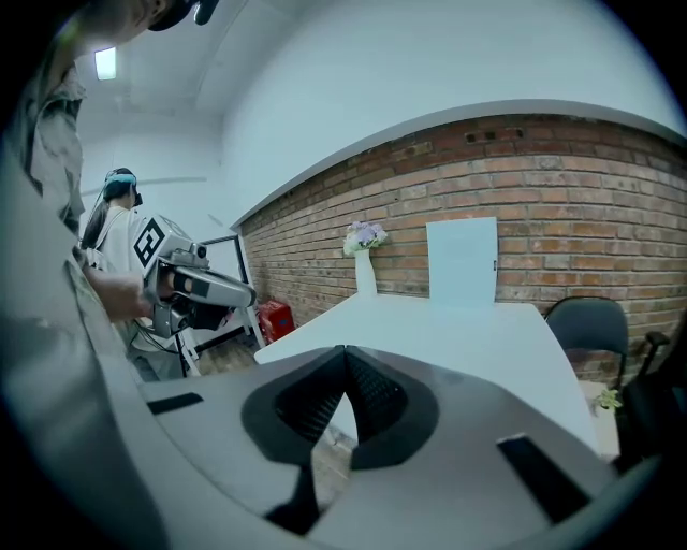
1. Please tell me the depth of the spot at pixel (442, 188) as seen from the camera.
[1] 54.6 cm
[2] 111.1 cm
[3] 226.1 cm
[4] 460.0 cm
1
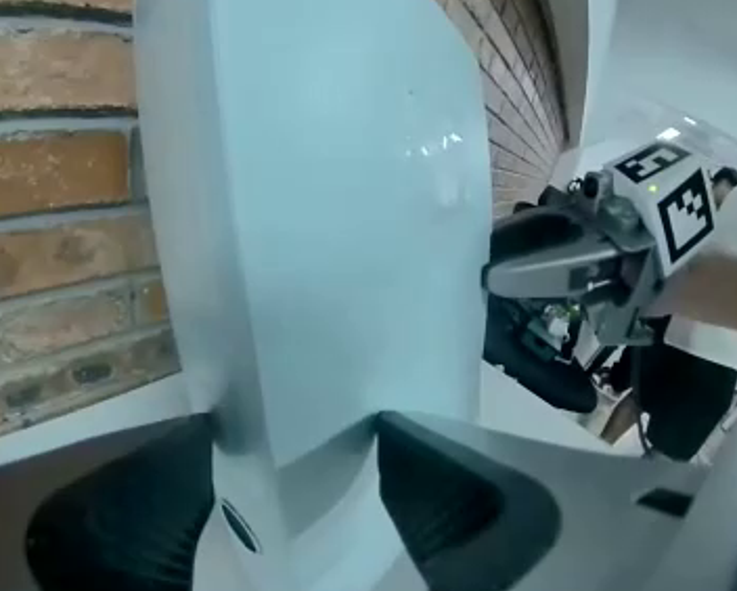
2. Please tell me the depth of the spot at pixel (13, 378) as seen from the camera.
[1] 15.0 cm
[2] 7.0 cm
1
